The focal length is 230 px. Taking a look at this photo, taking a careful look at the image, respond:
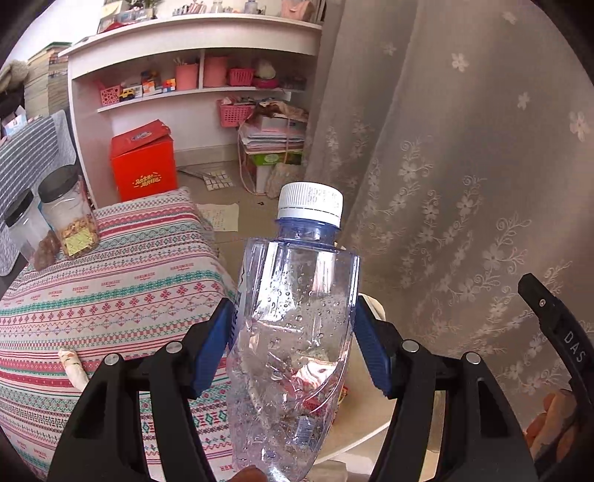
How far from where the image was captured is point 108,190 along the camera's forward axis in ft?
2.496

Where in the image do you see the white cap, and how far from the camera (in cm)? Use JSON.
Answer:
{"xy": [310, 203], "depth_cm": 9.9}

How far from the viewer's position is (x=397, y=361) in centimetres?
6.8

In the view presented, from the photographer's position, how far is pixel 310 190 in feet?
0.326

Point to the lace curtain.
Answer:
(464, 166)

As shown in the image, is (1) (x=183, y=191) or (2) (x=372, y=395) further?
(1) (x=183, y=191)

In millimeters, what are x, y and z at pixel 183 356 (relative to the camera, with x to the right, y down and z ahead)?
(-39, 40, 68)

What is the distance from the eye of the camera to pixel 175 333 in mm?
271

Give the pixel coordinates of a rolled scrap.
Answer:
(74, 367)

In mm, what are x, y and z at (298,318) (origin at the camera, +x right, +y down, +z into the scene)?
(2, 31, 92)

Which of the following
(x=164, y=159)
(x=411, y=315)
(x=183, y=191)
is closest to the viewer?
(x=411, y=315)

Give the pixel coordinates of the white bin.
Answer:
(366, 419)

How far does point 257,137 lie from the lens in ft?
2.580

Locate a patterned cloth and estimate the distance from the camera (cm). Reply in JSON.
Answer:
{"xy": [111, 297], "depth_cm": 28.1}

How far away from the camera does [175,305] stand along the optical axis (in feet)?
0.981

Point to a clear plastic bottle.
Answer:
(293, 334)

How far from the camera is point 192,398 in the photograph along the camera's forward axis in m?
0.059

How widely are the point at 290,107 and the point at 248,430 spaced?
0.949 metres

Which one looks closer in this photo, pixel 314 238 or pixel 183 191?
pixel 314 238

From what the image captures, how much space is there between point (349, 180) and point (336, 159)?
7.6cm

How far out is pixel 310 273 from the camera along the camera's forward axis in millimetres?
94

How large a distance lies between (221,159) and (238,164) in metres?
0.108

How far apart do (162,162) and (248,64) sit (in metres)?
0.596
